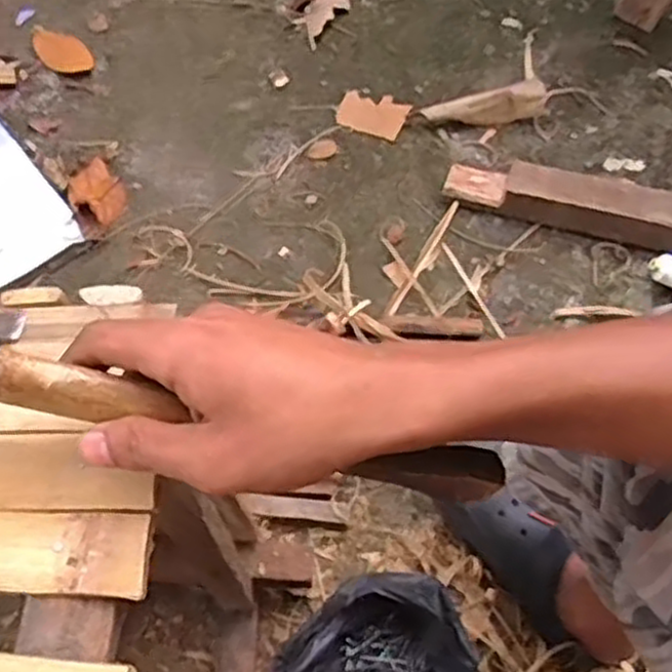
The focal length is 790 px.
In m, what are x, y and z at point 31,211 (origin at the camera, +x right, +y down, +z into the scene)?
(-0.399, -0.162, 1.029)

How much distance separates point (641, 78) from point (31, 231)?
89.2 centimetres

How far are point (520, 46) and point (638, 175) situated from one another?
27.8 centimetres

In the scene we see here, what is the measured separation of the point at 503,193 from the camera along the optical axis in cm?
103.4

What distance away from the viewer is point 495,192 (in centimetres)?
104.7

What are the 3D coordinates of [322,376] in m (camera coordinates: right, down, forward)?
(-0.005, 0.015, 0.293)

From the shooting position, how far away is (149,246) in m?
1.022

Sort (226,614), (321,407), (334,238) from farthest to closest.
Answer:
(334,238), (226,614), (321,407)

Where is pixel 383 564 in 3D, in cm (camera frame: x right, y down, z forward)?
(5.0, 24.4, 82.8)

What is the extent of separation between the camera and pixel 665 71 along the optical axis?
3.957 ft

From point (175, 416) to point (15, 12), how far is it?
1146 millimetres

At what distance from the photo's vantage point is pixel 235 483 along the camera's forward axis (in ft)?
0.940

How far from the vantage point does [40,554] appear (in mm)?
329

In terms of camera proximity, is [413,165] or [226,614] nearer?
[226,614]

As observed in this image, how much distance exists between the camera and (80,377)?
305mm

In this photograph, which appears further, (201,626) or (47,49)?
(47,49)

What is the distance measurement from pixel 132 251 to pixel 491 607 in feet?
2.012

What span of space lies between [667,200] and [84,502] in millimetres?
895

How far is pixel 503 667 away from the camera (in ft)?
2.546

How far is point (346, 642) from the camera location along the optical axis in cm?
77.3

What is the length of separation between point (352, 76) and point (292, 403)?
98.7cm

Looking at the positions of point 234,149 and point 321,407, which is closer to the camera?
point 321,407

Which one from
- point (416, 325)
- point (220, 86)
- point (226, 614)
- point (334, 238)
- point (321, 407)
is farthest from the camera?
point (220, 86)
